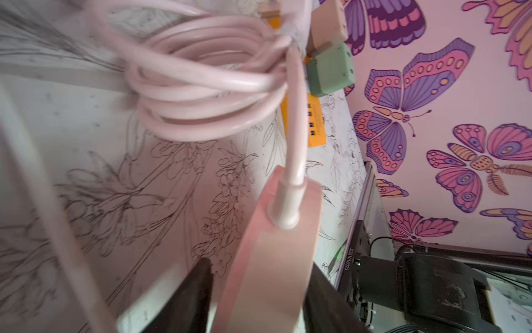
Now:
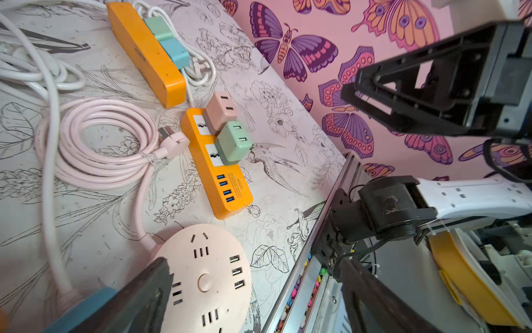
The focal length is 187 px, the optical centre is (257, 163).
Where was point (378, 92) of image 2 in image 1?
moved
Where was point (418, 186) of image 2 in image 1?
[488, 293]
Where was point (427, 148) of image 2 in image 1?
[456, 191]
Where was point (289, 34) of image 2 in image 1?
out of view
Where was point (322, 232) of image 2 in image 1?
[345, 296]
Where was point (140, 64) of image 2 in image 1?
out of view
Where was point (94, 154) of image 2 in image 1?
out of view
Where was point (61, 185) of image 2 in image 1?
out of view
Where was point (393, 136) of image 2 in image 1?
[427, 165]
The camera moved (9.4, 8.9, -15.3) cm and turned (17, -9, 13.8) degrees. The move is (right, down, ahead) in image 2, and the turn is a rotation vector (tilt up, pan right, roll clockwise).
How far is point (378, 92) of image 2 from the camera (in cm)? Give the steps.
Same point in image 1: it moved, so can't triangulate
Estimated depth ≈ 15.7 cm
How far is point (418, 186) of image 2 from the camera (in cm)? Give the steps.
Same point in image 1: (488, 293)
Lens distortion: small, but non-square pixels can throw off triangulation
Estimated depth ≈ 29.3 cm
